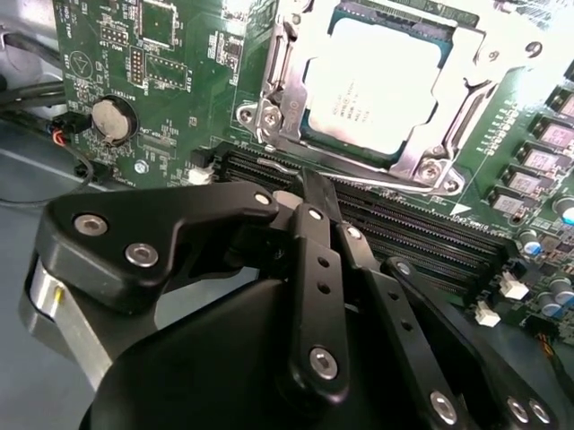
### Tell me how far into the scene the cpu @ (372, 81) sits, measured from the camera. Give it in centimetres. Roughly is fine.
13 centimetres.

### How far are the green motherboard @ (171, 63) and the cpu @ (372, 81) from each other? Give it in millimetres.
89 millimetres.

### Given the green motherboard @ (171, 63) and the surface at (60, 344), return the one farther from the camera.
The green motherboard @ (171, 63).

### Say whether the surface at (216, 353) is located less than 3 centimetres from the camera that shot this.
Nope.

